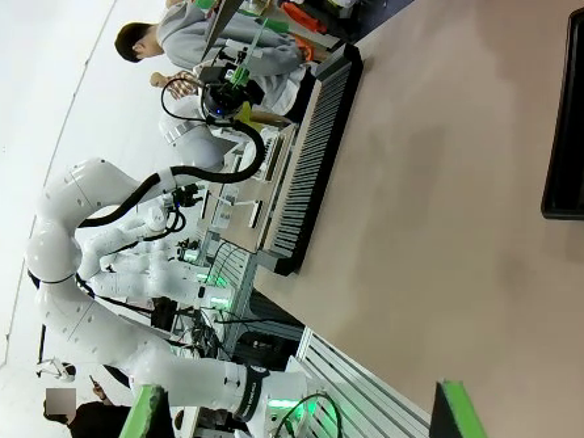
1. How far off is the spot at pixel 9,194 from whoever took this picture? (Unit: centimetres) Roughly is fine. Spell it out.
four hundred thirty-nine centimetres
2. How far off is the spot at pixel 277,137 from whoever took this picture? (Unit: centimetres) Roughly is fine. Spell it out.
two hundred twenty-nine centimetres
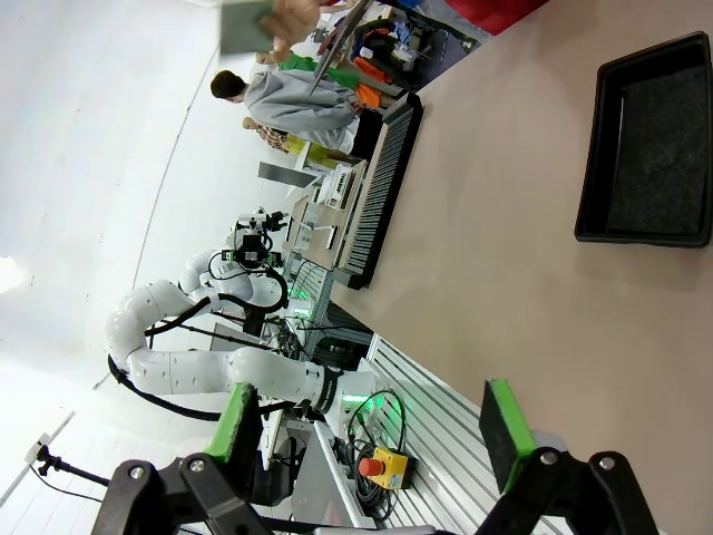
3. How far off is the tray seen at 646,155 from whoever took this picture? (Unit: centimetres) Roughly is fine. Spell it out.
twenty-seven centimetres
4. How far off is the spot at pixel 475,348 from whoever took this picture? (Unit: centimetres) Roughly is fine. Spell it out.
forty-seven centimetres
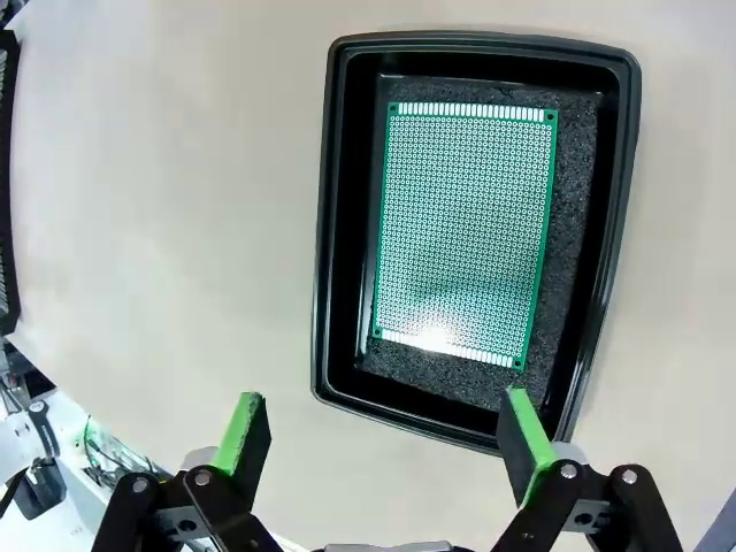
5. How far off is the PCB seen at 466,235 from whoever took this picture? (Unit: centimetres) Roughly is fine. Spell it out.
nineteen centimetres
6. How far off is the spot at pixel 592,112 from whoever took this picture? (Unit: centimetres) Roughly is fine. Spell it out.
fifteen centimetres
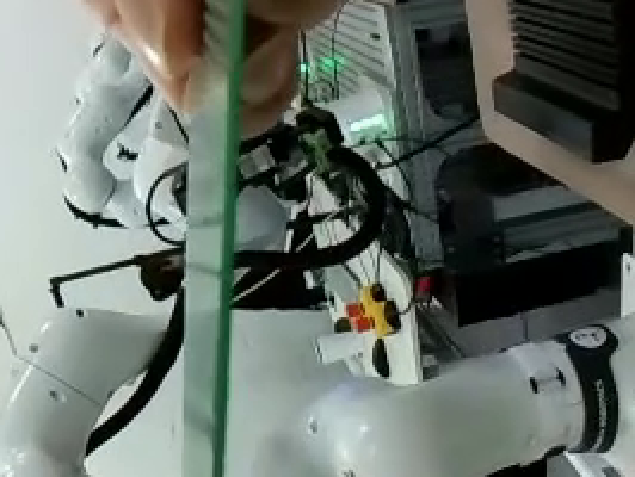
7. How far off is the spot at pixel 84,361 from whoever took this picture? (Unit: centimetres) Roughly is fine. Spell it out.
eighty-two centimetres
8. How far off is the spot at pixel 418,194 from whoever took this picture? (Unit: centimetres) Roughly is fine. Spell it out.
one hundred eighty-nine centimetres
